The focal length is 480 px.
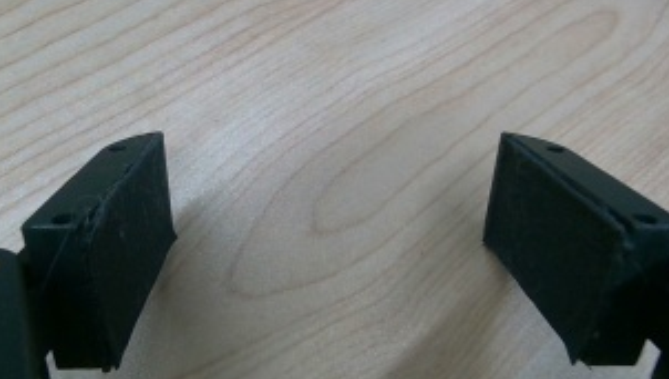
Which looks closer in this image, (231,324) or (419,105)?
(231,324)

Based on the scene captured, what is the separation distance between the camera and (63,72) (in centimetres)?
11.4

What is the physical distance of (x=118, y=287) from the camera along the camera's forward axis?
67 mm

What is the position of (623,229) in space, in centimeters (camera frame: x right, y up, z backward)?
(3.7, -0.5, -6.4)

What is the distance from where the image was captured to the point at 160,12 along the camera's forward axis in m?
0.124

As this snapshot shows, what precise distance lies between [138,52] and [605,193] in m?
0.106

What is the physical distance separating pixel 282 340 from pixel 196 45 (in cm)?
7.6

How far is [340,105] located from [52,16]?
8.0 cm

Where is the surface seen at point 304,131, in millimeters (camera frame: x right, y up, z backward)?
(-7, 14, -113)

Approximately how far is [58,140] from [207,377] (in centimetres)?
6.4

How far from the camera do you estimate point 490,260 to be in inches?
4.04

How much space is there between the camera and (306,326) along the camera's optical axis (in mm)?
94

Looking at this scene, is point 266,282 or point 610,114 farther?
point 610,114

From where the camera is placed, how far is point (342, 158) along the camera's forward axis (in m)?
0.110

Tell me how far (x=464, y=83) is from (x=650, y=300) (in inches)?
2.76

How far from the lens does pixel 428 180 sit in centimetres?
11.0

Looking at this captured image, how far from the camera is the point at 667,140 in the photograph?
0.119 metres

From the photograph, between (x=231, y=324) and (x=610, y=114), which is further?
(x=610, y=114)

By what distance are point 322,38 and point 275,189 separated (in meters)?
0.045

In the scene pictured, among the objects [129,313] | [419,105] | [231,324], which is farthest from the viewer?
[419,105]

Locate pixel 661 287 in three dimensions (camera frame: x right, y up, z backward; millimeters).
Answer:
(42, -13, -65)

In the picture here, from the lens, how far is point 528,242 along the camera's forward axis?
3.24 inches

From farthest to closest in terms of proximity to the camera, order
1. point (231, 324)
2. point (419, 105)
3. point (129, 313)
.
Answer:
point (419, 105)
point (231, 324)
point (129, 313)
